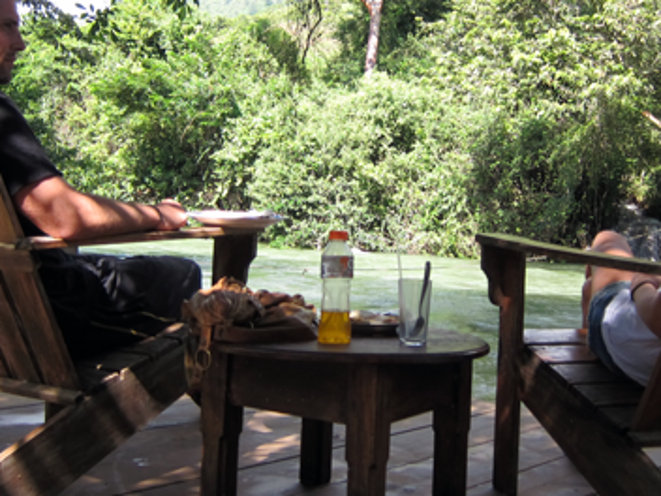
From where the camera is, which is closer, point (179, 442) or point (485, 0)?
point (179, 442)

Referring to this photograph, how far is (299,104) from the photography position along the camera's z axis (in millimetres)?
14834

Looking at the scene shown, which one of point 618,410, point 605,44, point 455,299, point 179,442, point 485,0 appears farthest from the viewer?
point 485,0

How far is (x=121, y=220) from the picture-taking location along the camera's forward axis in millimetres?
2140

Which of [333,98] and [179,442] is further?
[333,98]

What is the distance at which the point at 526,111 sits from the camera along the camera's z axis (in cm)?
1315

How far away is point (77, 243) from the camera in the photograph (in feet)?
6.77

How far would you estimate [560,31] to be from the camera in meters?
12.6

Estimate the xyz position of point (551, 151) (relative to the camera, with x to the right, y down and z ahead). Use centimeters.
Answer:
(322, -141, 1311)

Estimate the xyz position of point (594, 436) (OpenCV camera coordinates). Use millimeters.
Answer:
(579, 413, 2000)

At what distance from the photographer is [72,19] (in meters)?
9.64

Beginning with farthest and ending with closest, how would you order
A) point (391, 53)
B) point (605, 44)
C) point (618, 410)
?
point (391, 53), point (605, 44), point (618, 410)

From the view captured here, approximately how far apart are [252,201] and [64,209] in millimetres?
13641

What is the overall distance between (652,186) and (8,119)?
44.6 feet

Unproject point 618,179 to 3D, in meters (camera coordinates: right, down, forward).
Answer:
(4.41, -1.05, 13.71)

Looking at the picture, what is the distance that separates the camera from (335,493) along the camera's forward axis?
2381mm

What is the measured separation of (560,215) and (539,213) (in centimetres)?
42

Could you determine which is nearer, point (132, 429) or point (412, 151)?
point (132, 429)

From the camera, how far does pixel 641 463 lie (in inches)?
73.4

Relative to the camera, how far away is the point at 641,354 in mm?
2148

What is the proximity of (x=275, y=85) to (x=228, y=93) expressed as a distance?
0.81 m

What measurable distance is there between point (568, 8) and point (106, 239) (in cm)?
1503

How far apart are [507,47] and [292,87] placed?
385cm
